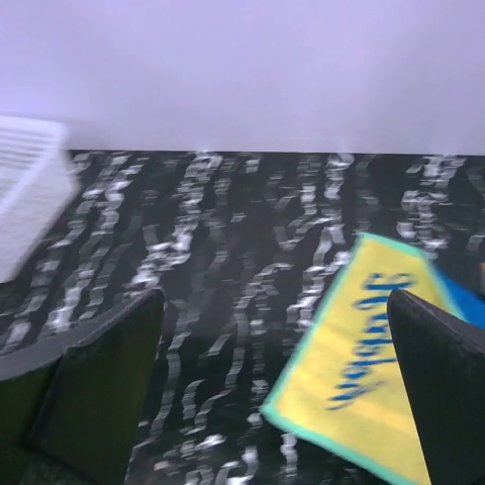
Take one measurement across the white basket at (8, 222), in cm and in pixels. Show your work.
Physical size: about 24.4 cm
Opposite edges: (15, 117), (15, 275)
Size in the image = 275 - 117 = 158 px
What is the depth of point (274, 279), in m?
0.486
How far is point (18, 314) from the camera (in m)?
0.522
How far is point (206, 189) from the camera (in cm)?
59.4
